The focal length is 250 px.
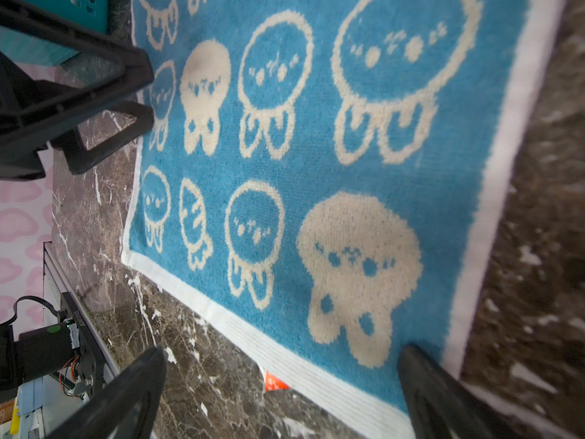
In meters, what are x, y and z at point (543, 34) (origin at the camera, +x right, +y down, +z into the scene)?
(0.073, -0.050, 0.075)

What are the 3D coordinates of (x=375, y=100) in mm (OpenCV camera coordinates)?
(33, -45, 101)

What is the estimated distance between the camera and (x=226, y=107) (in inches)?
6.04

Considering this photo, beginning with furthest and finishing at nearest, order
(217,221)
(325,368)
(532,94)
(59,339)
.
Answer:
(59,339), (217,221), (325,368), (532,94)

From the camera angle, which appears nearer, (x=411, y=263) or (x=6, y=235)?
(x=411, y=263)

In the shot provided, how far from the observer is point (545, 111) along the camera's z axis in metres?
0.076

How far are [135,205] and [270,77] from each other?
0.196m

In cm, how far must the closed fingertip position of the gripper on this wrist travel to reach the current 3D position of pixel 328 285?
3.8

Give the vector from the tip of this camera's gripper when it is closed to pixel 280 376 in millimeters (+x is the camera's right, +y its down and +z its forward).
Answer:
(-2, 32, 44)

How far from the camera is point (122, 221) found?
0.271 m

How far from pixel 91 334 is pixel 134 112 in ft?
1.061

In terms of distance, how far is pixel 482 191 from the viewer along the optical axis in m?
0.084

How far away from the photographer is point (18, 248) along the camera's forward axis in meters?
0.519

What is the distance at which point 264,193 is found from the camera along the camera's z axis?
0.450ft

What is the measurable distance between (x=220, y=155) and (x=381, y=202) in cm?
10.5

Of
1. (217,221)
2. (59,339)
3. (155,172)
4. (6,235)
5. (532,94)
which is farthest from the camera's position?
(6,235)

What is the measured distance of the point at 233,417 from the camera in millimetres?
164

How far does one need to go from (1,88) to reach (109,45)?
0.155ft

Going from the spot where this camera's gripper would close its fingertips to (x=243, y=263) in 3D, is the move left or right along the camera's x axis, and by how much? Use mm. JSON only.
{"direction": "left", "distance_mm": 25}

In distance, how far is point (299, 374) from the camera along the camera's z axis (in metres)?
0.130

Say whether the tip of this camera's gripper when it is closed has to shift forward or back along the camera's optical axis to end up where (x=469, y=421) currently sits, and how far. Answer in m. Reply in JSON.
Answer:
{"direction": "back", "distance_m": 0.031}

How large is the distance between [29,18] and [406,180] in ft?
0.553

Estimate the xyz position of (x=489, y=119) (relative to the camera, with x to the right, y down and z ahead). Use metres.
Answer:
(0.064, -0.030, 0.082)

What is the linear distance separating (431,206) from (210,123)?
14.0 centimetres

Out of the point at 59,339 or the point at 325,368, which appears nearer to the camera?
the point at 325,368

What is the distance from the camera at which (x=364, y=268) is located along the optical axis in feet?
0.350

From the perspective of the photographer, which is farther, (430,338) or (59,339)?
(59,339)
